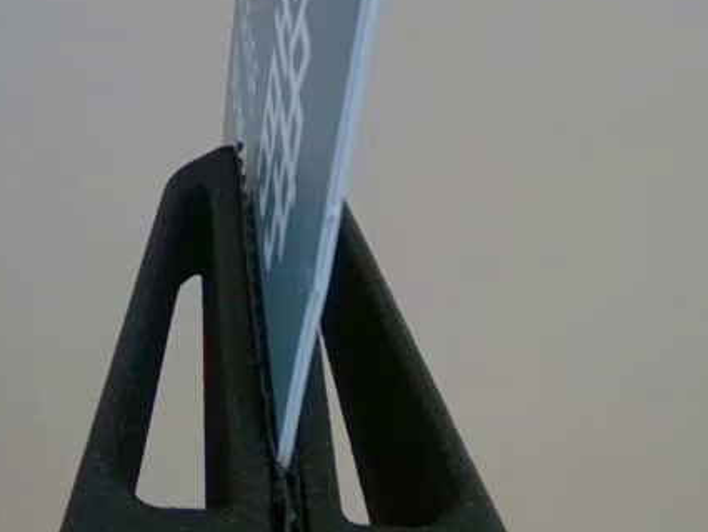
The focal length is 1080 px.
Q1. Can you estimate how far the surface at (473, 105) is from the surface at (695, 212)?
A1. It's about 4.5 in.

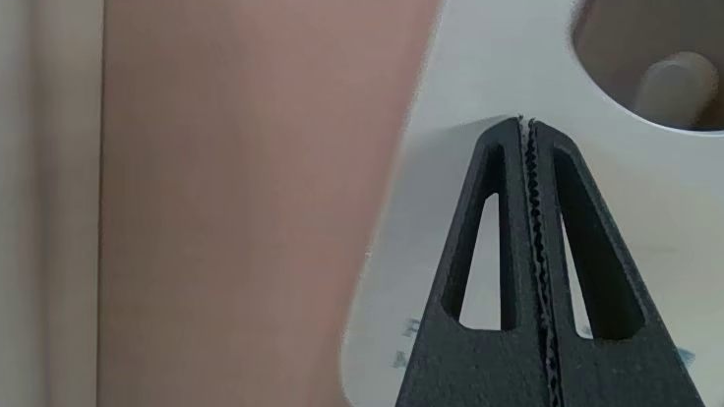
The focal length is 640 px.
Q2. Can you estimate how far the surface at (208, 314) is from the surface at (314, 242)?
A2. It's about 6.0 in.

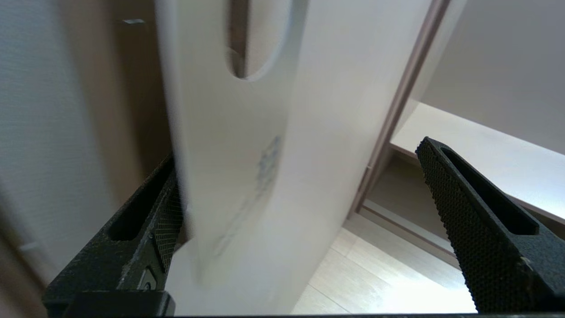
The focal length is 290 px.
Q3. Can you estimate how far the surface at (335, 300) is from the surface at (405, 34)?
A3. It's about 31.3 in.

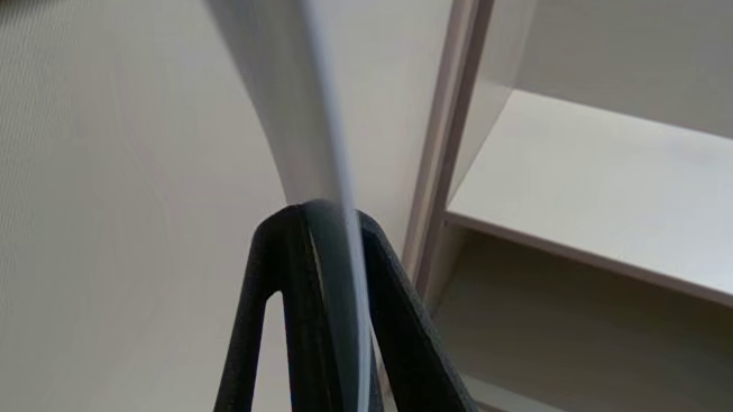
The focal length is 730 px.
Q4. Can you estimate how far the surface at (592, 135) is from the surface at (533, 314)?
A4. It's about 11.8 in.

